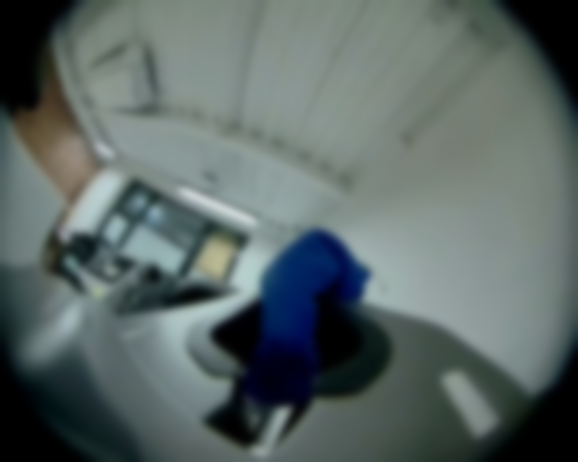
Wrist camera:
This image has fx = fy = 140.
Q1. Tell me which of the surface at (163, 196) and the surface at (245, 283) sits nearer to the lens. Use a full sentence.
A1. Of the surface at (163, 196) and the surface at (245, 283), the shallower in depth is the surface at (245, 283).

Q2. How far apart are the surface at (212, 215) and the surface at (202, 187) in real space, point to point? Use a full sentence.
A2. Measured in 3D, the distance from the surface at (212, 215) to the surface at (202, 187) is 0.61 m.

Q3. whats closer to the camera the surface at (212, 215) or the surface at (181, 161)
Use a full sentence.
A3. Between the surface at (212, 215) and the surface at (181, 161), the one that comes first in depth is the surface at (181, 161).

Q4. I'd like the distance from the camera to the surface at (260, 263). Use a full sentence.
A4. The surface at (260, 263) appears at a camera distance of 2.34 m.

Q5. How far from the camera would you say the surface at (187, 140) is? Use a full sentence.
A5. In this image, the depth of the surface at (187, 140) is roughly 1.35 m.

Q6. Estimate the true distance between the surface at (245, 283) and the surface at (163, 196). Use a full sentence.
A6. The straight-line distance between the surface at (245, 283) and the surface at (163, 196) is 2.78 m.

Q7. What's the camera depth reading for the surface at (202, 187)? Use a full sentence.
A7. From the lens, the surface at (202, 187) is about 2.15 m away.

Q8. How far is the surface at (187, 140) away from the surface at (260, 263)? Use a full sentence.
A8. The surface at (260, 263) lies at a distance from the surface at (187, 140) of about 2.18 m.

